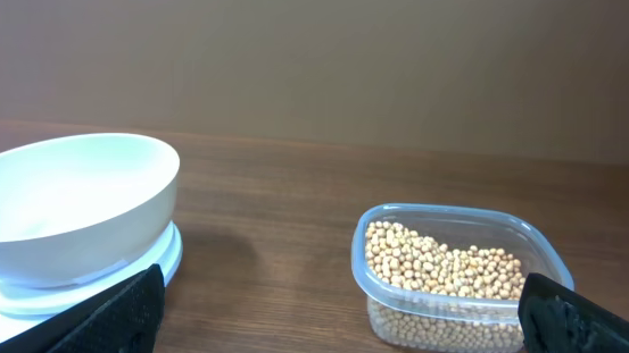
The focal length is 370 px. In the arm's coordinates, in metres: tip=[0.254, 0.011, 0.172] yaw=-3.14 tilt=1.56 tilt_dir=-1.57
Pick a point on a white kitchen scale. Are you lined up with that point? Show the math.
White kitchen scale: pixel (19, 307)
Spot straight below the gripper: below the picture
Gap right in the picture ≈ -0.222 m
Gap up in the picture ≈ 0.115 m
Picture right, in the arm's axes = (cos(yaw), sin(yaw)) = (cos(-3.14), sin(-3.14)) = (-1.000, -0.002)
Picture up, in the arm's axes = (-sin(yaw), cos(yaw)) = (0.002, -1.000)
Move = gap right * picture right + gap up * picture up = -0.222 * (-1.000, -0.002) + 0.115 * (0.002, -1.000) = (0.222, -0.115) m
New position = tip + move = (0.254, 0.011) + (0.222, -0.115) = (0.476, -0.104) m
Distance to move = sqrt(0.222^2 + (-0.115)^2) = 0.250 m
Lined up (within 0.02 m)? 0.250 >= 0.02, so no
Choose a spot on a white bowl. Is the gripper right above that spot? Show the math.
White bowl: pixel (80, 188)
Spot straight below the gripper: below the picture
Gap right in the picture ≈ -0.255 m
Gap up in the picture ≈ 0.239 m
Picture right, in the arm's axes = (cos(yaw), sin(yaw)) = (cos(-3.14), sin(-3.14)) = (-1.000, -0.002)
Picture up, in the arm's axes = (-sin(yaw), cos(yaw)) = (0.002, -1.000)
Move = gap right * picture right + gap up * picture up = -0.255 * (-1.000, -0.002) + 0.239 * (0.002, -1.000) = (0.255, -0.238) m
New position = tip + move = (0.254, 0.011) + (0.255, -0.238) = (0.509, -0.227) m
Distance to move = sqrt(0.255^2 + (-0.238)^2) = 0.349 m
Lined up (within 0.02 m)? 0.349 >= 0.02, so no
